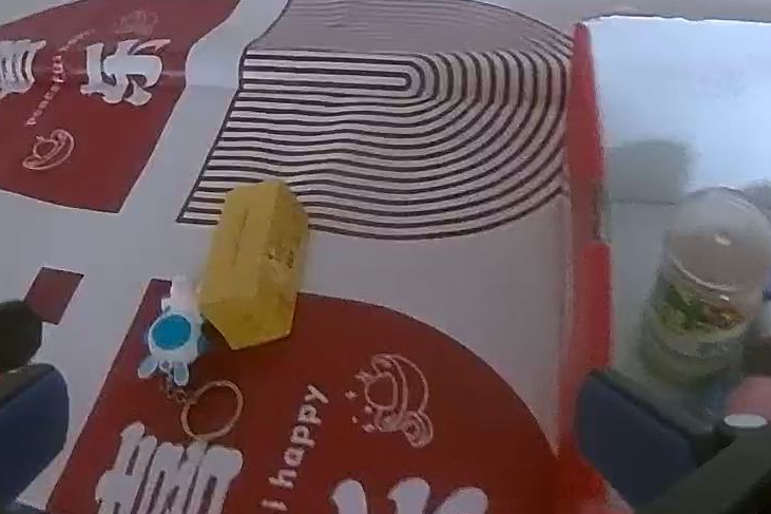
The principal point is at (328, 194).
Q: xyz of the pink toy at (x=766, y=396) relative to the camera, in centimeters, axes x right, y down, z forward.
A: (17.2, 8.0, 26.4)
